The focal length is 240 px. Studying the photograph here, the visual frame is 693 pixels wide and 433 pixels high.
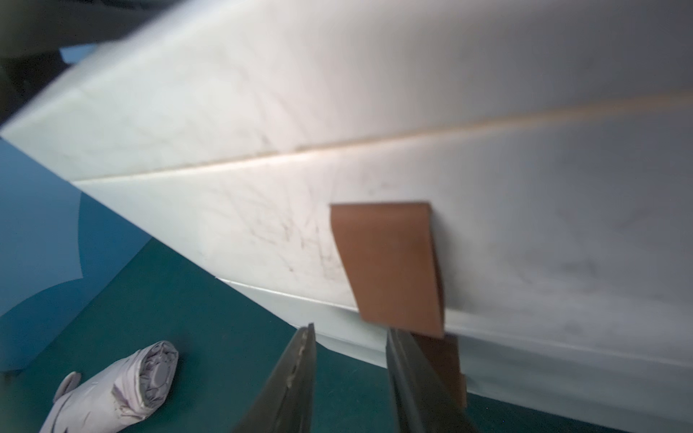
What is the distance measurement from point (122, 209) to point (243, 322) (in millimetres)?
253

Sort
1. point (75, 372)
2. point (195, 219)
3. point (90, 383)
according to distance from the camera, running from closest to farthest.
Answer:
point (195, 219)
point (90, 383)
point (75, 372)

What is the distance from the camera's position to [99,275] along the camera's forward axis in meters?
0.491

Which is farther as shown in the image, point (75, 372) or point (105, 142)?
point (75, 372)

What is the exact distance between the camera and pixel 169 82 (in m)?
0.045

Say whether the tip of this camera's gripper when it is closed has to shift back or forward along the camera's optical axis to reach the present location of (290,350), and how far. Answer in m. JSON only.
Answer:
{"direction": "back", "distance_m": 0.021}

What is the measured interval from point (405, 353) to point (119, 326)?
49.4cm

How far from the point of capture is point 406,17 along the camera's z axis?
0.109ft

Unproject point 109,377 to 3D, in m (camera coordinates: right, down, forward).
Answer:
(-0.258, 0.175, 0.264)

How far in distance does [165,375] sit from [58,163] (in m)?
0.299

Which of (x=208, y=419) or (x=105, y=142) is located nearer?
(x=105, y=142)

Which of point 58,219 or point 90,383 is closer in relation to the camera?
point 90,383

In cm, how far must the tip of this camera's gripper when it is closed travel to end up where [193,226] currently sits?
7.0

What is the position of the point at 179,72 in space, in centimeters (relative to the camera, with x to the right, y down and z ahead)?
(-2.9, -2.2, 4.3)

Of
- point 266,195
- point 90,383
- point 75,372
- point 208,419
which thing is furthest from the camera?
point 75,372

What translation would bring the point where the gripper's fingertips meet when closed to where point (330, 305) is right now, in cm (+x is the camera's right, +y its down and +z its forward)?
(-0.8, -0.8, 1.6)

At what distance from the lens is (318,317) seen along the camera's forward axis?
141 millimetres

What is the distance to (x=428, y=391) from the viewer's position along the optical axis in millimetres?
62

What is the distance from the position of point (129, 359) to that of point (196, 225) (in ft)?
1.018

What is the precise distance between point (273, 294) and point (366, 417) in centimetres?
15.0

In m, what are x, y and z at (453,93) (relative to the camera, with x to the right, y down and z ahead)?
(0.016, -0.016, 0.037)

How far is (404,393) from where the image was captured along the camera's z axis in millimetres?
77

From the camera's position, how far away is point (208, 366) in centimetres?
28.1

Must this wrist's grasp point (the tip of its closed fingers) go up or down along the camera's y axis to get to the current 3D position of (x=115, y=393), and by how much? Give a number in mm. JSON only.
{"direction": "down", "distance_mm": 131}

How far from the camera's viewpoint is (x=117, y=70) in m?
0.046

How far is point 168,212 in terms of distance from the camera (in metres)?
0.081

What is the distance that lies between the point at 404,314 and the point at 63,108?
0.323 feet
